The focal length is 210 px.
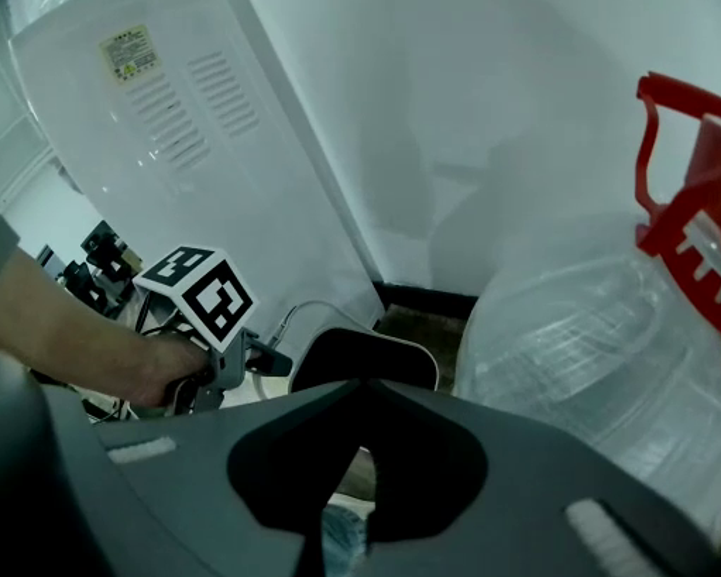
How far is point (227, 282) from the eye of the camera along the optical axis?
0.172 meters

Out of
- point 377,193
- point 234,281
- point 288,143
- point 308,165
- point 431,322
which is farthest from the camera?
point 431,322

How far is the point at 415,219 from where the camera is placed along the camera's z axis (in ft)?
1.169

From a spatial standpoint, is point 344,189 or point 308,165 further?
point 344,189

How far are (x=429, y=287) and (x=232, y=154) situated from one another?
1.512 feet

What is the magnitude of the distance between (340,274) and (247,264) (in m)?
0.200

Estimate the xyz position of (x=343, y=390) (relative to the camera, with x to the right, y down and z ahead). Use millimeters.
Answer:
(-8, 49, 98)

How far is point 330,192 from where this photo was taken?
371 millimetres

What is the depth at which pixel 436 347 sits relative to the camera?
0.522 meters

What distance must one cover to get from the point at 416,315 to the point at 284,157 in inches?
19.23

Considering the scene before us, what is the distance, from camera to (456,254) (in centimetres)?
37.3

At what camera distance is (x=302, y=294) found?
38.1 cm

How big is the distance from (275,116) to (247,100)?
0.153ft

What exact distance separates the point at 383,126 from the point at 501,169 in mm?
168

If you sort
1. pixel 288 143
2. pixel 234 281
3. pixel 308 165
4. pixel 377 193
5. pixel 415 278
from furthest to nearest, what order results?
pixel 415 278 > pixel 377 193 > pixel 308 165 > pixel 288 143 > pixel 234 281

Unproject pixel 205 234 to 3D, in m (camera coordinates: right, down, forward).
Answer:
(-0.195, -0.065, 0.231)

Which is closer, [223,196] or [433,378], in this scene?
[223,196]

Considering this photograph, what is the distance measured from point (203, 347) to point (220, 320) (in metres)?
0.028

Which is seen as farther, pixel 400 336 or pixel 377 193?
pixel 400 336

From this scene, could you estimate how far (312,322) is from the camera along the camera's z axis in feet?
1.365

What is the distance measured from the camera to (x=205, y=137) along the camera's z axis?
0.625 ft

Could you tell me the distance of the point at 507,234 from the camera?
28.3 cm

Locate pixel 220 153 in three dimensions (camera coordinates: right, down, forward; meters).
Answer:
(-0.175, -0.166, 0.212)
